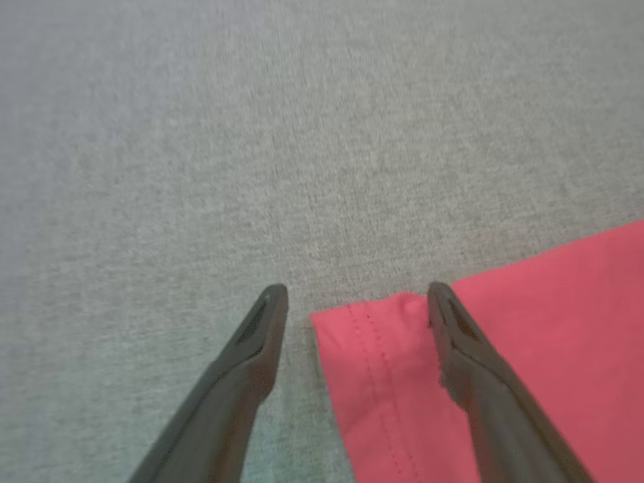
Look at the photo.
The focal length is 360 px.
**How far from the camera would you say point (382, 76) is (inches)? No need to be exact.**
6 in

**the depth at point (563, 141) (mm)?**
134 mm

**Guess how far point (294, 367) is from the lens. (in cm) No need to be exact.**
11 cm

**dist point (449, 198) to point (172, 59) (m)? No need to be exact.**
0.13 m

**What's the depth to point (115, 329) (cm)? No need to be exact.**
12 cm

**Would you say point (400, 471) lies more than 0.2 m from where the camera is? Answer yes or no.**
no

